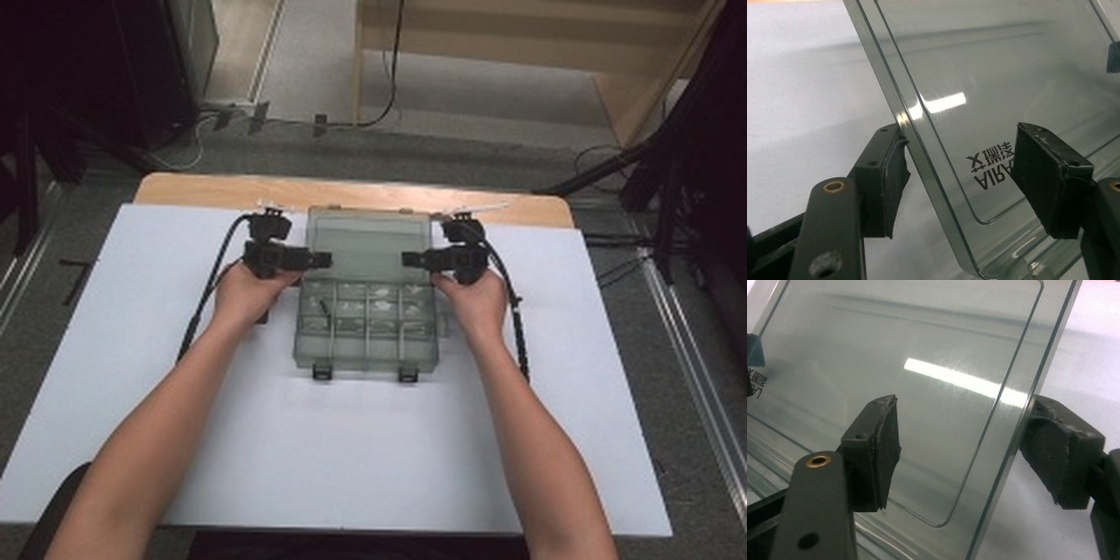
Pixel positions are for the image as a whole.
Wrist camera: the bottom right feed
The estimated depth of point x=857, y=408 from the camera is 163 mm.
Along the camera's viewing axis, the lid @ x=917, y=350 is 161 mm out.
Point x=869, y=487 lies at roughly 76 mm from the camera.
